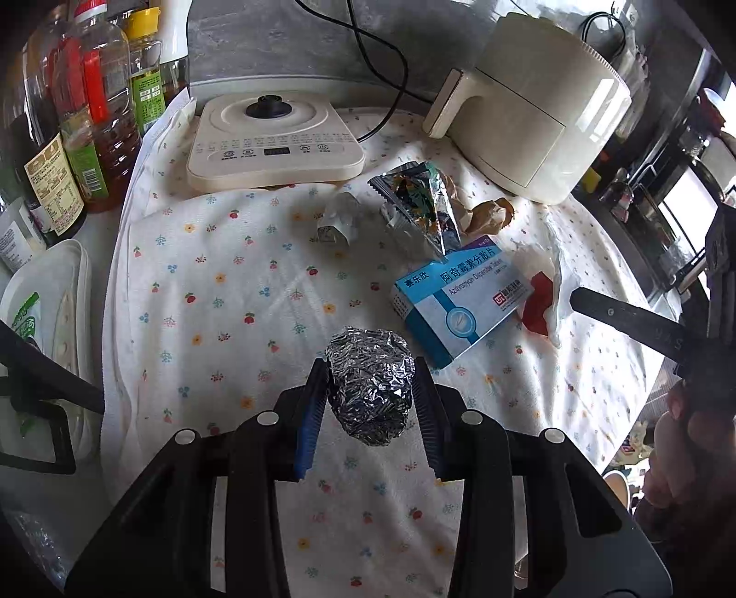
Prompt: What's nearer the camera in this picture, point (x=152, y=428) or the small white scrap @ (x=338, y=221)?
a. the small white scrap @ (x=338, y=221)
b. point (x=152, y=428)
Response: b

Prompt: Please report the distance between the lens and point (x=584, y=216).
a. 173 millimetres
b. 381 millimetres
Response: b

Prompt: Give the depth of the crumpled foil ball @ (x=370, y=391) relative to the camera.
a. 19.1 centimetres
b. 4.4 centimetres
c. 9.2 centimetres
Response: c

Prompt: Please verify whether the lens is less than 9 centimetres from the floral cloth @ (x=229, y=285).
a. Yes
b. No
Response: b

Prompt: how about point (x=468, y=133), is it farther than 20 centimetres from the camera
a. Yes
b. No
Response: a

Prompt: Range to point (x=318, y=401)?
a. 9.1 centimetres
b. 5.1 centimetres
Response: a

